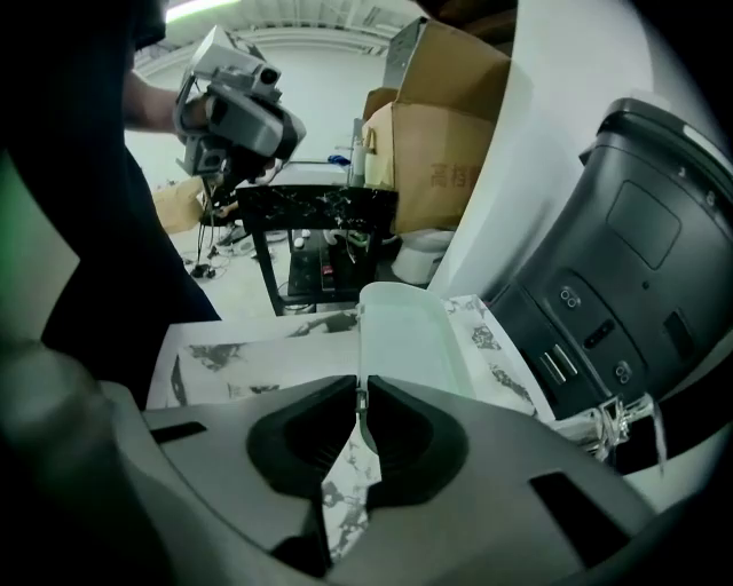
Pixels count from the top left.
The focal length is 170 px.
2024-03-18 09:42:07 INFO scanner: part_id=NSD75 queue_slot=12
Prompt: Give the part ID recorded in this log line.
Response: The part ID recorded is NSD75.

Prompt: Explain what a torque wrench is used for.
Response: A torque wrench is used to tighten a bolt or nut to a specific torque.

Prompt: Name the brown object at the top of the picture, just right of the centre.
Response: An open cardboard box

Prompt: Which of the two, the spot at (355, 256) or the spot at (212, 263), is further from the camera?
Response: The spot at (212, 263)

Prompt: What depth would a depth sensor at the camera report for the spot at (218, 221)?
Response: Approximately 1449 millimetres

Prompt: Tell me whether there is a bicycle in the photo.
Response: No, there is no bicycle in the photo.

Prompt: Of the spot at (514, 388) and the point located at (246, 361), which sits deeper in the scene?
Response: The spot at (514, 388)

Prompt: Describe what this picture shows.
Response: A wide-angle view from a gripper shows a pale green object on a marble-patterned surface, with a person in dark clothes holding a grey device on the left and a cardboard box in the background.

